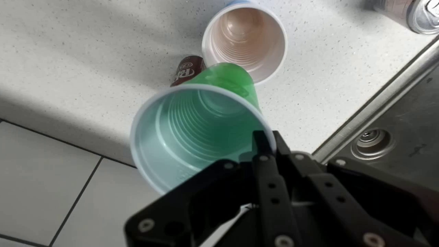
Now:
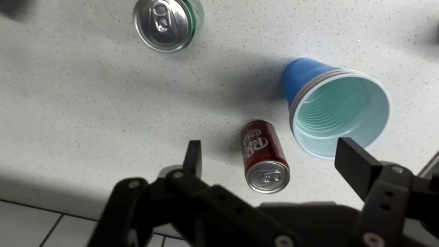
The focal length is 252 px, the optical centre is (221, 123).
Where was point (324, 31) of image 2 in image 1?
out of view
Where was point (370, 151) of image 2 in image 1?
[295, 105]
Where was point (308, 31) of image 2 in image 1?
out of view
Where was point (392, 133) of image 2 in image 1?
[316, 91]
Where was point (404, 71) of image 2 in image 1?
[333, 31]
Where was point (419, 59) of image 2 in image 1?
[347, 22]
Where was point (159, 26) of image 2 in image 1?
out of view
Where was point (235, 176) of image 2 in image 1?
hidden
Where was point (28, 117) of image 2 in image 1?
out of view
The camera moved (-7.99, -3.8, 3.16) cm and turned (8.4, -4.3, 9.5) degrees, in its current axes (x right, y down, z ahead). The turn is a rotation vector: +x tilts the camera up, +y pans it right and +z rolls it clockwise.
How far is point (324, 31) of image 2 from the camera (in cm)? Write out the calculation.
In image 1: out of view, so can't triangulate
Depth ~ 33.1 cm
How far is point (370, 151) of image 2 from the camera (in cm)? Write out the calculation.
In image 1: (295, 105)
Lens distortion: small
Corrected for the turn = (295, 105) rotated by (-8.4, 4.3, -9.5) degrees = (315, 128)
Parallax in x = 315 - 370 = -55 px
Pixels from centre = 315 - 221 = 94 px
Depth = (focal length * move right - pixels from centre * move ahead) / parallax = (252 * (-7.99) - 94 * 3.16) / (-55) = (-2013.48 - 297.04) / (-55) = -2310.52 / (-55) = 42.0 cm
